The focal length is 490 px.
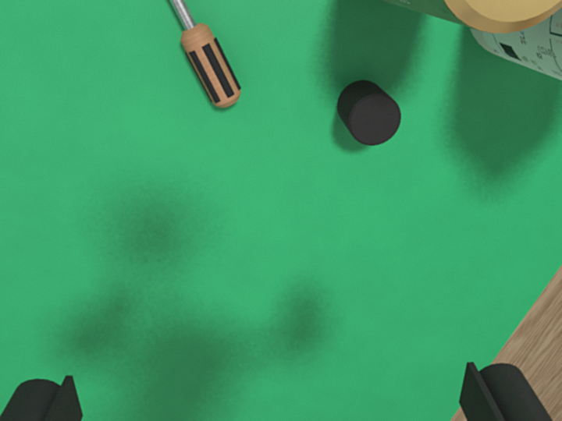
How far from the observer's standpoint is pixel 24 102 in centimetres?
28.3

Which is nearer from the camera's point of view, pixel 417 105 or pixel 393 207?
pixel 417 105

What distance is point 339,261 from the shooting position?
1.166 feet

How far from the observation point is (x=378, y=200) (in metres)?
0.335

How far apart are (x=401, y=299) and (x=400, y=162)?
114 millimetres

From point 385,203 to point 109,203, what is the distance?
0.598ft

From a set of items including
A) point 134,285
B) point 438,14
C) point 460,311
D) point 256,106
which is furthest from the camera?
point 460,311

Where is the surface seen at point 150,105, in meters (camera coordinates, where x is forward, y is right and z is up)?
(0.291, -0.077, 0.062)

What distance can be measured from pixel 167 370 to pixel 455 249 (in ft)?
0.781

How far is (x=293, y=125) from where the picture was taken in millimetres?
305

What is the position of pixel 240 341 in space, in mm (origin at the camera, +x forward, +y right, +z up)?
(381, -32, -101)

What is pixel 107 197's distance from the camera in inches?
12.41

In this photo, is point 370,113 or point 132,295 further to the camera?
point 132,295

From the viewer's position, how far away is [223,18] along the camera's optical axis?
0.273 meters

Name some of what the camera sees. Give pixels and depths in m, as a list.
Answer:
- cylinder (368,112): 0.270 m
- screwdriver (207,58): 0.265 m

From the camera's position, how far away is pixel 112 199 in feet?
1.037

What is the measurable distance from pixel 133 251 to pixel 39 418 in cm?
22.6

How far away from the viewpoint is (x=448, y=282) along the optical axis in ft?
1.226
